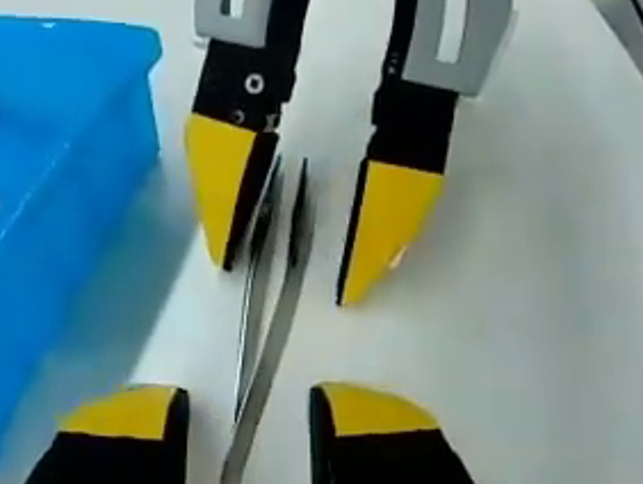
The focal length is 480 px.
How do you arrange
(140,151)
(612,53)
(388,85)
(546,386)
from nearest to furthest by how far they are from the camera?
(388,85) → (546,386) → (140,151) → (612,53)

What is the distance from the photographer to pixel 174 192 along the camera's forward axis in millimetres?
169

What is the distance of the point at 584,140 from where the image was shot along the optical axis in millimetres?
212

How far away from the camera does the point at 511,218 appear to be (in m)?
0.178

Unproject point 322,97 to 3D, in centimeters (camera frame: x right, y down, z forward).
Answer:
(0.1, -6.5, 21.0)

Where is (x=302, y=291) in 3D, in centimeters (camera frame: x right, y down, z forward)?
(-0.6, 1.5, 15.1)

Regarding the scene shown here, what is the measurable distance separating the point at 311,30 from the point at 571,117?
0.149m

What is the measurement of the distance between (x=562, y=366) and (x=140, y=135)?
16.4 cm

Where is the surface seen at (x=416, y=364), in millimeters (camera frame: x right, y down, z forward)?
(29, 37, 140)

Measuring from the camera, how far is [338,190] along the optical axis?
0.177 m

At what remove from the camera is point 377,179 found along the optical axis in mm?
124

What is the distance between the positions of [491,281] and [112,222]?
13.2 cm

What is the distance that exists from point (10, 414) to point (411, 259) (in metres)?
0.136

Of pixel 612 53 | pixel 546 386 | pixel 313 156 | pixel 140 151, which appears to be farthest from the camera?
pixel 612 53

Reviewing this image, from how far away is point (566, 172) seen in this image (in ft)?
0.644

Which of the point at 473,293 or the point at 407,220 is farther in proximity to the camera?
the point at 473,293

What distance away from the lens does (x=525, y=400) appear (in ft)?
0.443

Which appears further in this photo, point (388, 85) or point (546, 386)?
point (546, 386)

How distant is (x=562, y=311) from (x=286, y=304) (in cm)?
9.6

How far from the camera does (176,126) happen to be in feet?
0.625

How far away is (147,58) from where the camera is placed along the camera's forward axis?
14.0cm

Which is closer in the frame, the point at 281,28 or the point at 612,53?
the point at 281,28

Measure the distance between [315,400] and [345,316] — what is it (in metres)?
0.040
